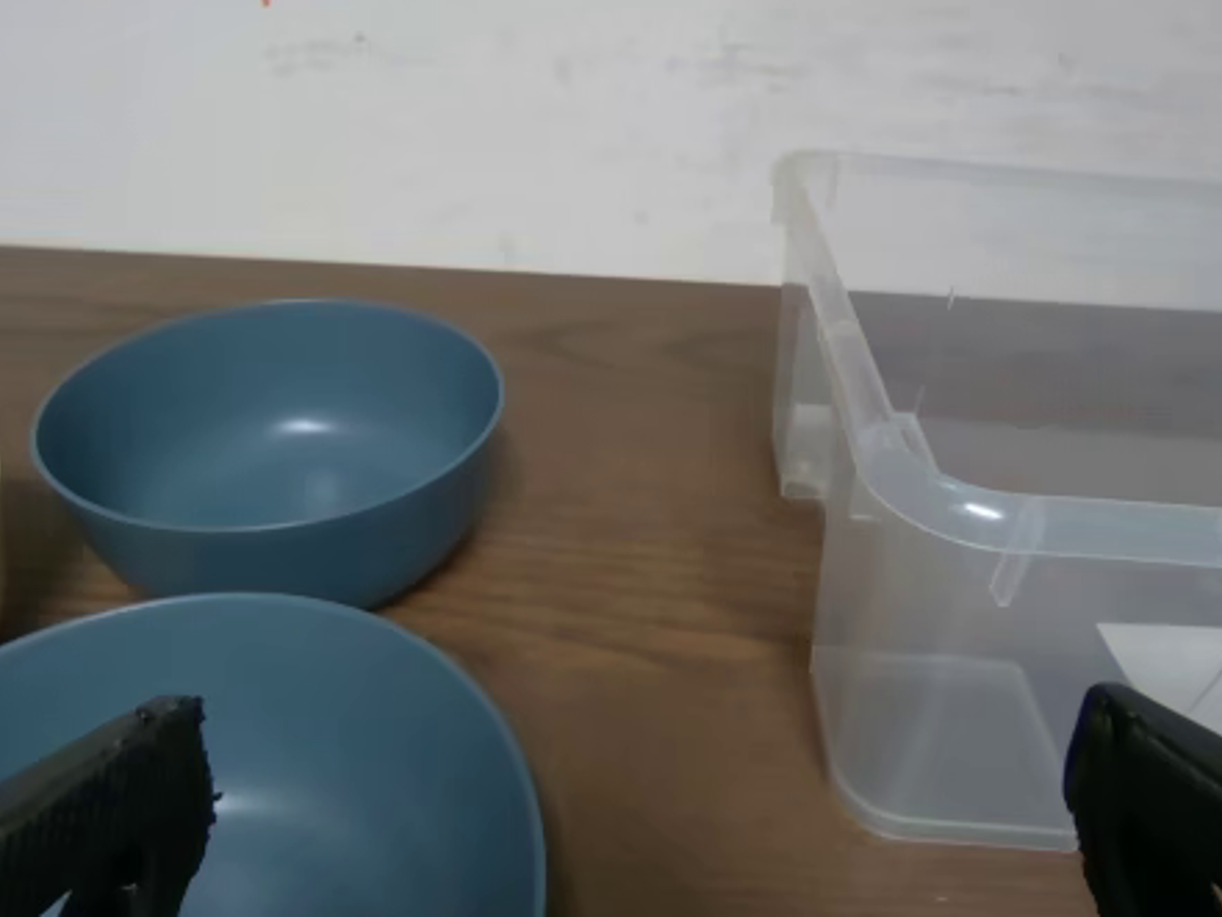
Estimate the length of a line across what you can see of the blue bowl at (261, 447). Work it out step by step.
Real size: about 15.6 cm
Opposite edges: (34, 436), (487, 461)
Size in pixels = sqrt((487 - 34)^2 + (461 - 436)^2) = 454 px
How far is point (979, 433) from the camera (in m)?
0.459
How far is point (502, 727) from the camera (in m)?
0.228
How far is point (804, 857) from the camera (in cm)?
25.9
